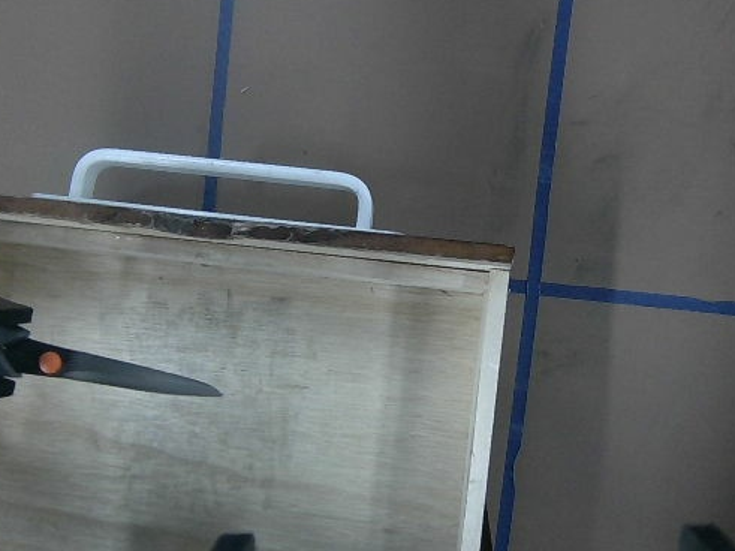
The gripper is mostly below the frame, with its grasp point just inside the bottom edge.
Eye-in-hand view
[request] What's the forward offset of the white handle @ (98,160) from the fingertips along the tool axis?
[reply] 237 millimeters
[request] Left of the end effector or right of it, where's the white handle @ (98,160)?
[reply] left
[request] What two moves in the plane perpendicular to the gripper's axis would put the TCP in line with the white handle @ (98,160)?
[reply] 188 millimeters to the left; 109 millimeters up
